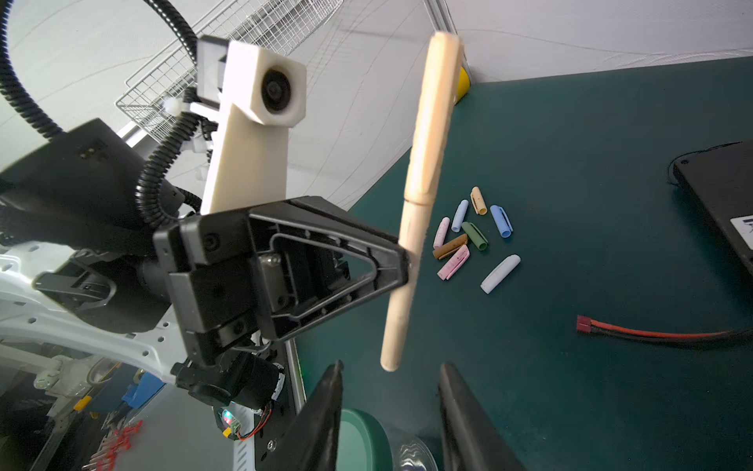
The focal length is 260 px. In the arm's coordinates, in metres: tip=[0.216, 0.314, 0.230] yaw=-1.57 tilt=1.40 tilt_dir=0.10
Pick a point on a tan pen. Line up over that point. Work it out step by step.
Tan pen: at (445, 48)
Going straight down, the gripper lands: below the image
Error right in the image ≈ 0.062 m
Error up in the image ≈ 0.060 m
Image right, in the arm's axes = (cos(yaw), sin(yaw)) = (cos(-1.57), sin(-1.57)) = (0.001, -1.000)
Image up, in the arm's axes = (-sin(yaw), cos(yaw)) = (1.000, 0.001)
Move = error right × image right + error up × image up = 0.062 × (0.001, -1.000) + 0.060 × (1.000, 0.001) = (0.060, -0.062) m
New position = tip + move = (0.216, 0.314) + (0.060, -0.062) = (0.276, 0.252) m
Length of the move = √(0.060² + (-0.062)²) = 0.086 m
Lined up to begin with (within 0.02 m)? 0.086 ≥ 0.02, so no
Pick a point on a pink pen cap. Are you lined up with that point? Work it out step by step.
Pink pen cap: at (461, 256)
Going straight down, the gripper lands: below the image
Error right in the image ≈ 0.006 m
Error up in the image ≈ 0.232 m
Image right, in the arm's axes = (cos(yaw), sin(yaw)) = (cos(-1.57), sin(-1.57)) = (0.001, -1.000)
Image up, in the arm's axes = (-sin(yaw), cos(yaw)) = (1.000, 0.001)
Move = error right × image right + error up × image up = 0.006 × (0.001, -1.000) + 0.232 × (1.000, 0.001) = (0.232, -0.006) m
New position = tip + move = (0.216, 0.314) + (0.232, -0.006) = (0.448, 0.308) m
Length of the move = √(0.232² + (-0.006)²) = 0.232 m
Lined up (within 0.02 m)? 0.232 ≥ 0.02, so no
